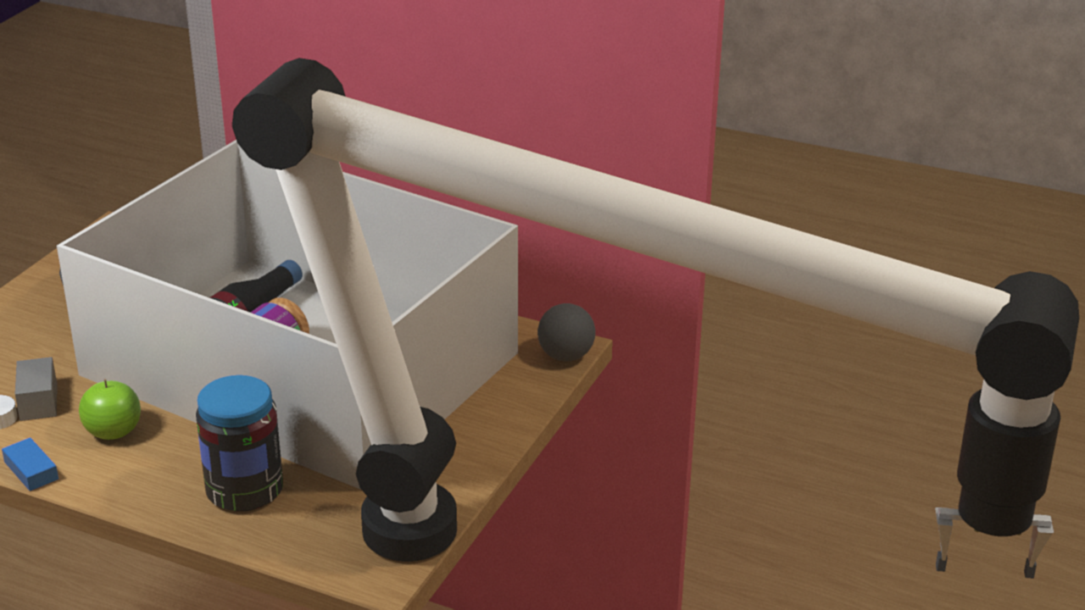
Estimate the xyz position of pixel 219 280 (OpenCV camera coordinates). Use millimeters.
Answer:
(-400, -30, 2061)

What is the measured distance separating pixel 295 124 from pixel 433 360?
425 mm

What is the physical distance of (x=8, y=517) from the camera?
293.8cm

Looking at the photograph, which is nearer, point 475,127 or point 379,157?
point 379,157

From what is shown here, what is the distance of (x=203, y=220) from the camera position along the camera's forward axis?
6.560 feet

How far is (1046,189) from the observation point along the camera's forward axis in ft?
13.133

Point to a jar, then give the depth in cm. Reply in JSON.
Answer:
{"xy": [239, 443], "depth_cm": 163.7}

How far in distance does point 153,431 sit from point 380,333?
40.0 cm

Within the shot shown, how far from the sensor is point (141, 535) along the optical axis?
5.465 feet

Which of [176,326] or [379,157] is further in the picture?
[176,326]

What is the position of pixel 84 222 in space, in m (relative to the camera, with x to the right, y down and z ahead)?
(-1.051, -0.190, 3.827)

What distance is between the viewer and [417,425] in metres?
1.580

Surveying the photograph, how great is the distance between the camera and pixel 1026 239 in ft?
12.463

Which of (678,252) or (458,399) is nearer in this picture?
(678,252)

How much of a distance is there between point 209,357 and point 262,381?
106mm

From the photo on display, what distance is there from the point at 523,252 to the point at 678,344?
25.1cm

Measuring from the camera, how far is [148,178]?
157.90 inches

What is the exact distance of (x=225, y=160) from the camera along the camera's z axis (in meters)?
2.003
